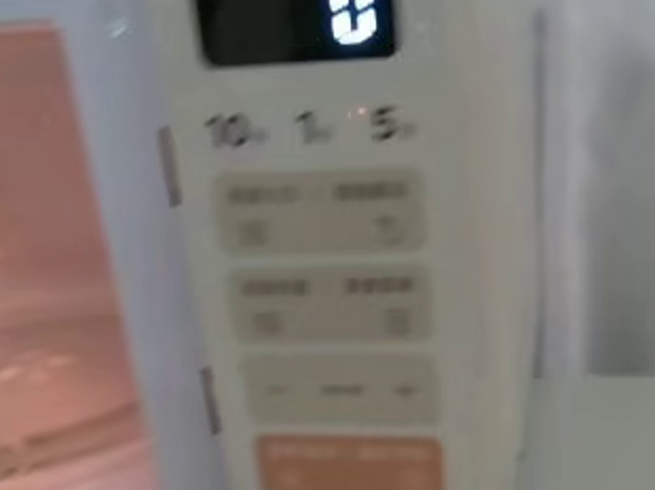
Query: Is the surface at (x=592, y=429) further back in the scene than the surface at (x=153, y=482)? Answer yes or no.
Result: yes
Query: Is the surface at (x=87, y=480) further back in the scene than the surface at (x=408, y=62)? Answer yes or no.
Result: yes
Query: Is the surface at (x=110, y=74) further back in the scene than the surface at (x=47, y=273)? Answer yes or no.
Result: no
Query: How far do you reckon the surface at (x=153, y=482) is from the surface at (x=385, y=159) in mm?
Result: 185 mm
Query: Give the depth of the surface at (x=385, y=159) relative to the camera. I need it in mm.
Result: 221 mm
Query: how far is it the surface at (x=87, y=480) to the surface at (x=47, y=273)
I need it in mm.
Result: 302 mm
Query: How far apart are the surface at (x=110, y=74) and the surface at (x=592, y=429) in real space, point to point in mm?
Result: 312 mm
